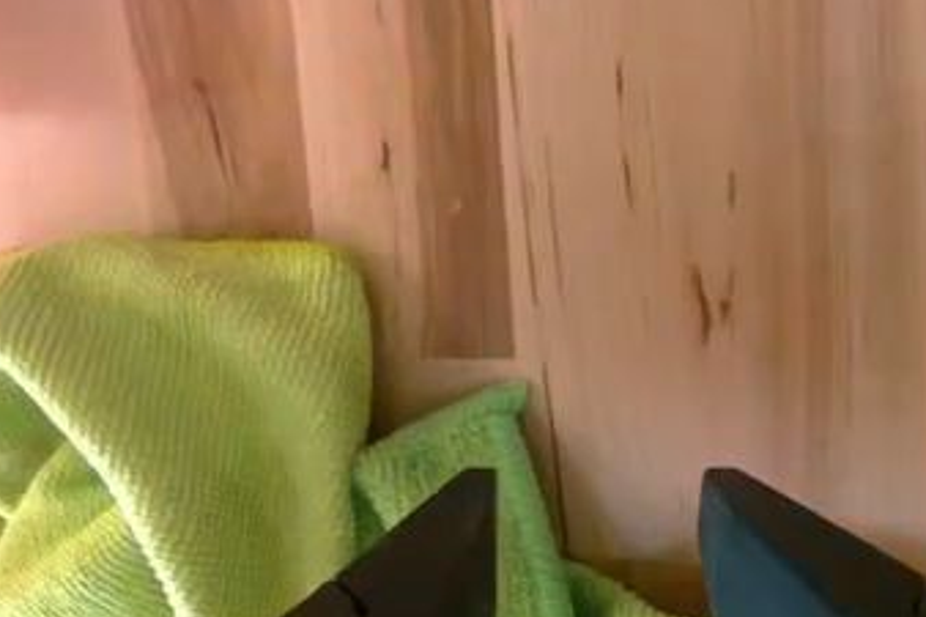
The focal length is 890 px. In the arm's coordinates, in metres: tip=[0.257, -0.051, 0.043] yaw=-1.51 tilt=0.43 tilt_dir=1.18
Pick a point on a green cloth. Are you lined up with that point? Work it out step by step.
Green cloth: at (157, 492)
Where the gripper would land: (708, 417)
Error right in the picture ≈ -0.089 m
Error up in the picture ≈ -0.012 m
Picture right, in the arm's axes = (cos(yaw), sin(yaw)) = (cos(-1.51), sin(-1.51)) = (0.061, -0.998)
Picture up, in the arm's axes = (-sin(yaw), cos(yaw)) = (0.998, 0.061)
Move = error right · picture right + error up · picture up = -0.089 · (0.061, -0.998) + (-0.012) · (0.998, 0.061) = (-0.017, 0.088) m
New position = tip + move = (0.257, -0.051) + (-0.017, 0.088) = (0.240, 0.037) m
Distance to move = √((-0.017)² + 0.088²) = 0.090 m
Lined up (within 0.02 m)? 0.090 ≥ 0.02, so no
